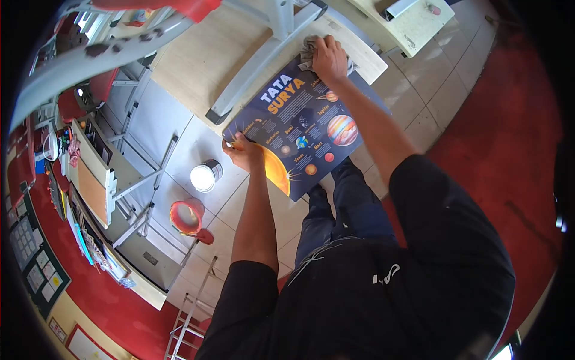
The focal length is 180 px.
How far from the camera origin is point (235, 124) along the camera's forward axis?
19.14 inches

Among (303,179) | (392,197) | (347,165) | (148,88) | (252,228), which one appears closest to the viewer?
(392,197)

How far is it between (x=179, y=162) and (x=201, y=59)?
1.05 metres

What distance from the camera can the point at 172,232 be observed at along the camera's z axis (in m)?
1.52

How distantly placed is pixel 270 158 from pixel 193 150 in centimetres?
97.9

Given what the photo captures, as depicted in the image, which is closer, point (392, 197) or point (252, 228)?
point (392, 197)

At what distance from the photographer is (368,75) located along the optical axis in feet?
1.39

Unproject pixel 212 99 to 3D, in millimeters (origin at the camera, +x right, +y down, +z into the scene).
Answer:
(-219, -248, 466)

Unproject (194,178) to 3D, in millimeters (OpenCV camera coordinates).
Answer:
(-596, -42, 1075)

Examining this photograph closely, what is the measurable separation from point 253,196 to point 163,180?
52.47 inches

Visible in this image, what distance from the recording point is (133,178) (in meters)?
0.99

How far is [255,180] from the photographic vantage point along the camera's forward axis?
46.1cm

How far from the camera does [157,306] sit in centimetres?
100.2

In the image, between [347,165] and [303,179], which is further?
[347,165]

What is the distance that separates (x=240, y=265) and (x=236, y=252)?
2.8 cm

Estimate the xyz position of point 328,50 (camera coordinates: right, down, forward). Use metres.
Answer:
(0.096, -0.315, 0.342)

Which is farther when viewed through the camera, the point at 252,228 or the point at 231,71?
the point at 231,71

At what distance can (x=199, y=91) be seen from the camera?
1.493 feet

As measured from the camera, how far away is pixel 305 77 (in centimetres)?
72.1

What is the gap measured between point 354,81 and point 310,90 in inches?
5.06

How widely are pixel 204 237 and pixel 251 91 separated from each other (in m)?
1.46

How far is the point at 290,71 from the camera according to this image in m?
0.69

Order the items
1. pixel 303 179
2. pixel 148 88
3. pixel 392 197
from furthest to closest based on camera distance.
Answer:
pixel 148 88
pixel 303 179
pixel 392 197
